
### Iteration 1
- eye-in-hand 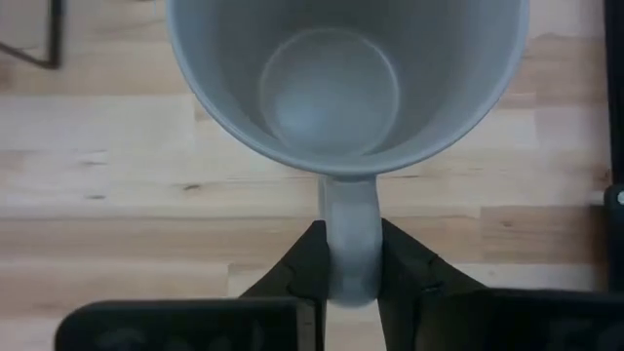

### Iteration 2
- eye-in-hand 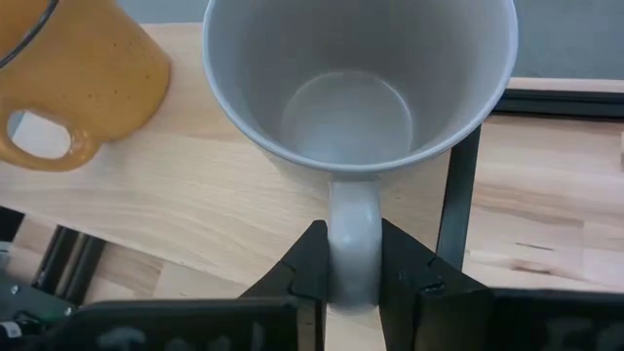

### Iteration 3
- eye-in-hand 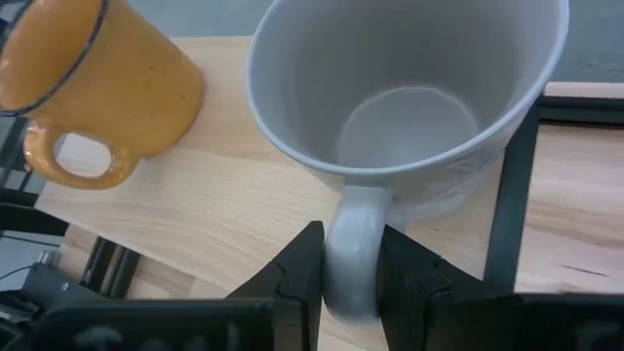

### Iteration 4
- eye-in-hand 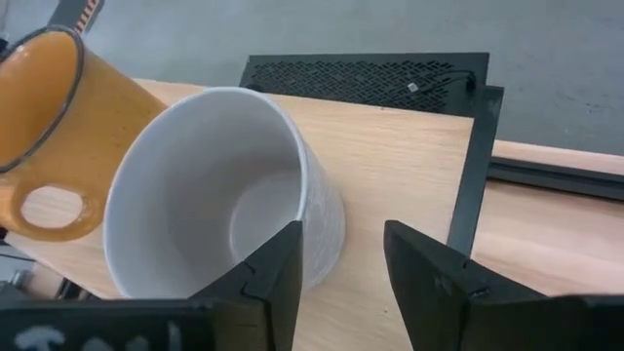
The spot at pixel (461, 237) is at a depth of 14.7 centimetres.
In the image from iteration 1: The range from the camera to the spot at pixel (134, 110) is 25.1 centimetres.
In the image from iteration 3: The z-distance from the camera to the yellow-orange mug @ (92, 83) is 18.3 centimetres.
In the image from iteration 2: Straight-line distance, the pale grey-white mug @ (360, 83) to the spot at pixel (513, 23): 9.0 centimetres.
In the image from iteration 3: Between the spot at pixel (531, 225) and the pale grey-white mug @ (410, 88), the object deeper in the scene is the spot at pixel (531, 225).
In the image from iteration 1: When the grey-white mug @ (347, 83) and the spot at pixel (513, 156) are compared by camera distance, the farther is the spot at pixel (513, 156).
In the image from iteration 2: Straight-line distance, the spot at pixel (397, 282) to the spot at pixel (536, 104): 31.3 centimetres.
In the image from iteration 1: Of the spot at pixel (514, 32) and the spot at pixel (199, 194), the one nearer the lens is the spot at pixel (514, 32).
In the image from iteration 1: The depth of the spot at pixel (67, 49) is 25.4 centimetres.
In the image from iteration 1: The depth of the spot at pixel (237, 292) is 24.2 centimetres.
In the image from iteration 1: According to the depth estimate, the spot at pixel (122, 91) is 25.2 centimetres from the camera.
